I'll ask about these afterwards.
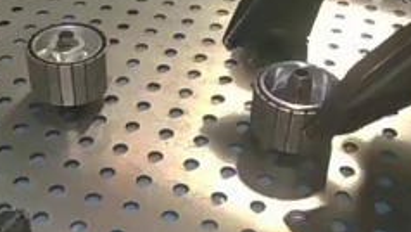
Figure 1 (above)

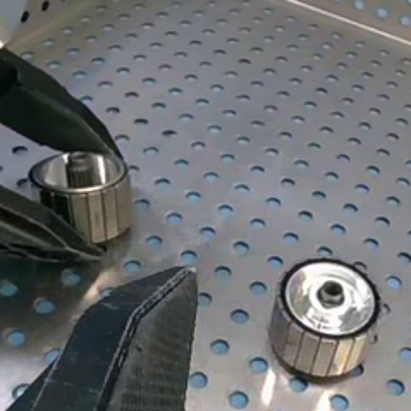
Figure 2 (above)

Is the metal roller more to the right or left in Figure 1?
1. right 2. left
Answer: 2
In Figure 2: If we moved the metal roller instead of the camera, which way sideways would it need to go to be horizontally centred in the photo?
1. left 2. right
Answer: 1
